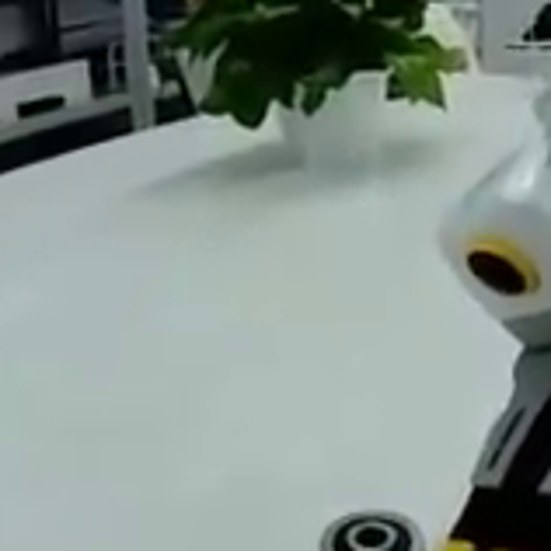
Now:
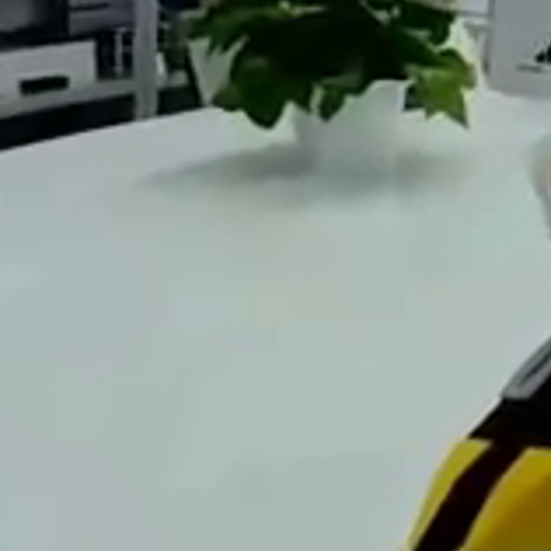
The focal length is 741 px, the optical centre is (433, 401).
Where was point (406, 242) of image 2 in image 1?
[391, 227]
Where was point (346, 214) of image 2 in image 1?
[334, 206]
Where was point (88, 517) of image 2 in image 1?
[91, 504]
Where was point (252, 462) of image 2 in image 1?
[242, 442]
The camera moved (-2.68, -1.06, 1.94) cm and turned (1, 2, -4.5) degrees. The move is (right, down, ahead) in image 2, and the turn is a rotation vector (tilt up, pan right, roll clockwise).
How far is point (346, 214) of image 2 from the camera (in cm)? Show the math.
Match in image 1: (334, 206)
Lens distortion: too large to triangulate
Depth by eye ≈ 75.4 cm
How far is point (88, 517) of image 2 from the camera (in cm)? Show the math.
Match in image 1: (91, 504)
Lens distortion: too large to triangulate
Depth by eye ≈ 31.0 cm
